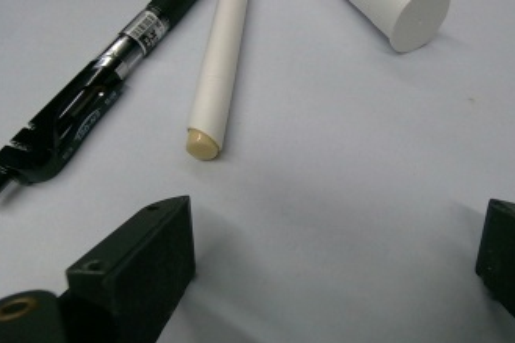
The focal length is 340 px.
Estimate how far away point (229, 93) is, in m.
0.124
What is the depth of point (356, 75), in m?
0.138
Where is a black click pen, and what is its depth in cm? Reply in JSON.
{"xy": [28, 160], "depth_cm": 10.8}
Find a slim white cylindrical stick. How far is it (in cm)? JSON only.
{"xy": [210, 105], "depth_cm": 11.5}
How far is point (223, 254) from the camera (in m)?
0.102
